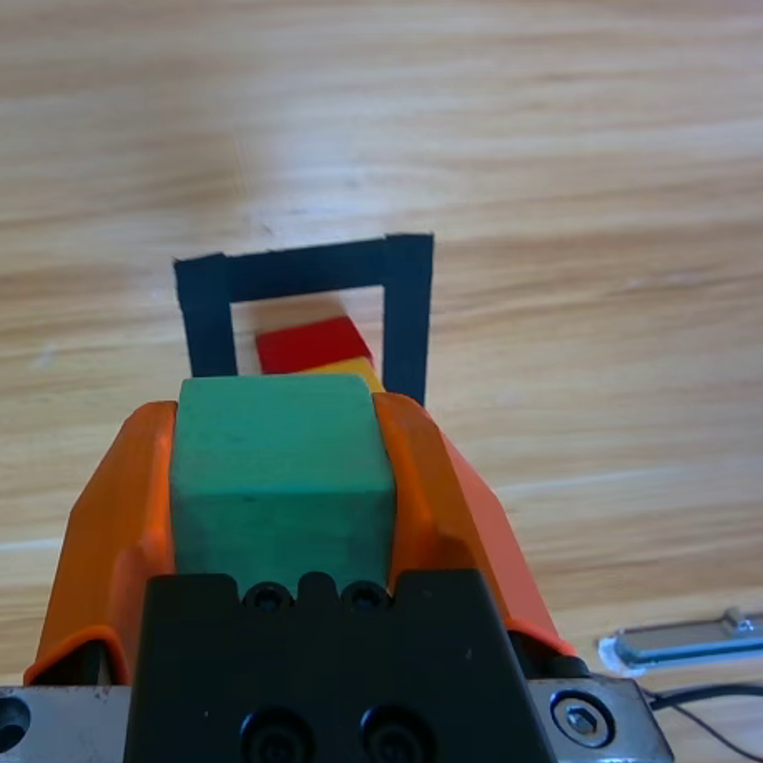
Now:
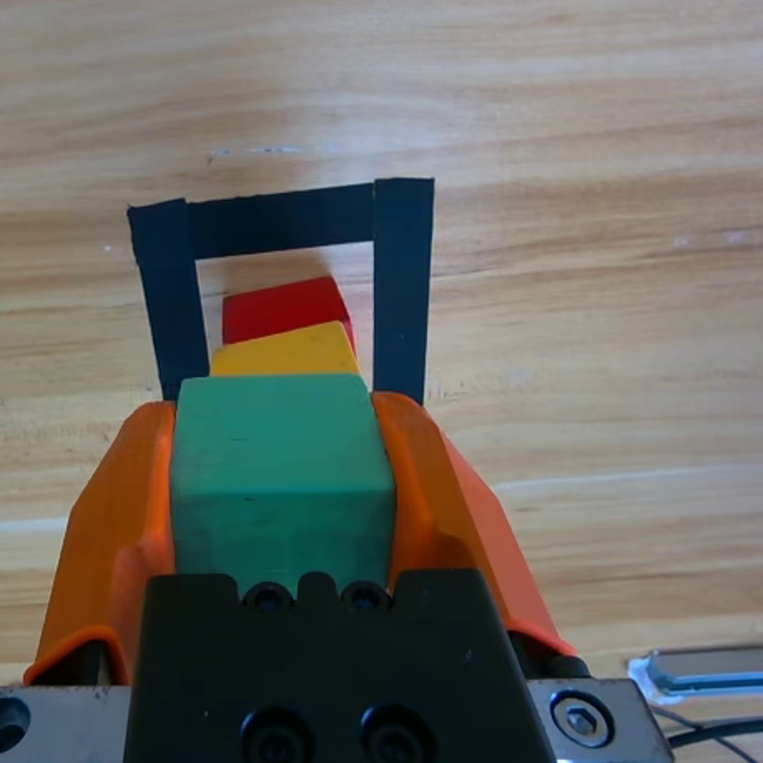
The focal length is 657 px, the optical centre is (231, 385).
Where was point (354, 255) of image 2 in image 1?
[368, 297]
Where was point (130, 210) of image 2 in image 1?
[176, 263]
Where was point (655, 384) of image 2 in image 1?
[616, 400]
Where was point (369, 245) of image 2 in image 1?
[380, 288]
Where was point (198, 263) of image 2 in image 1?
[233, 306]
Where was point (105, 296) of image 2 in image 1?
[151, 336]
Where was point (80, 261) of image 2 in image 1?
[130, 306]
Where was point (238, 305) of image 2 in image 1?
[268, 341]
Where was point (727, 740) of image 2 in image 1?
[682, 707]
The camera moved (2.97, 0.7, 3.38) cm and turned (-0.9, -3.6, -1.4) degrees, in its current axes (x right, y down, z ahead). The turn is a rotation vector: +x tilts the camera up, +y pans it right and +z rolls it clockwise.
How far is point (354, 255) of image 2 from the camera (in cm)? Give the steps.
Same point in image 1: (368, 297)
Lens distortion: small
With the camera's turn undone = (368, 297) rotated by (0.9, 3.6, 1.4) degrees = (414, 289)
Disparity in x = 414 - 354 = 60 px
Pixels from centre = 414 - 231 = 183 px
Depth = (focal length * move right - pixels from centre * move ahead) / disparity = (657 * 2.97 - 183 * 3.38) / 60 = (1951.29 - 618.54) / 60 = 1332.75 / 60 = 22.2 cm
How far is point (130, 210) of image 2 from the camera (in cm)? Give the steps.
Same point in image 1: (176, 263)
Lens distortion: small
With the camera's turn undone = (176, 263) rotated by (0.9, 3.6, 1.4) degrees = (220, 252)
Disparity in x = 220 - 130 = 90 px
Pixels from centre = 220 - 231 = -11 px
Depth = (focal length * move right - pixels from centre * move ahead) / disparity = (657 * 2.97 - (-11) * 3.38) / 90 = (1951.29 - (-37.18)) / 90 = 1988.47 / 90 = 22.1 cm
